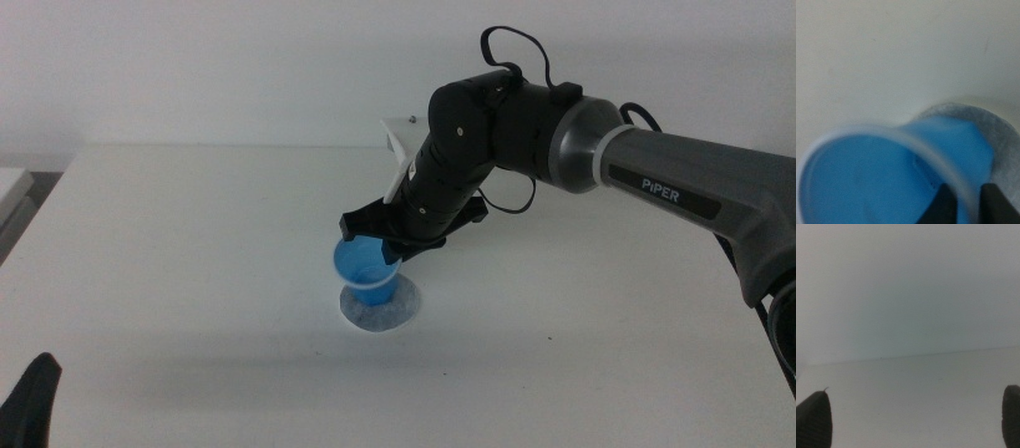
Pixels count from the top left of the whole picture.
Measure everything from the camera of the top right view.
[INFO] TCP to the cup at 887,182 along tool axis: 4.8 cm
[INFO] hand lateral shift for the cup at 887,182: left: 3.9 cm
